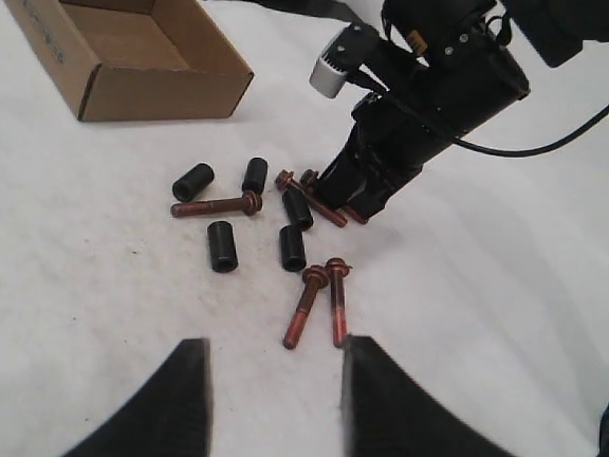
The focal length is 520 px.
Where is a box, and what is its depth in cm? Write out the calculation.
Position in the image: (166, 92)
Edge pixels: (39, 61), (245, 61)
Span in pixels = 245 - 39 = 206 px
True span ~ 16.4 cm
Distance = focal length * true span / span in pixels = 520 * 16.4 / 206 = 41.4 cm
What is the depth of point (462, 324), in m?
0.451
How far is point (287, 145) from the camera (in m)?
0.503
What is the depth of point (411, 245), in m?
0.496
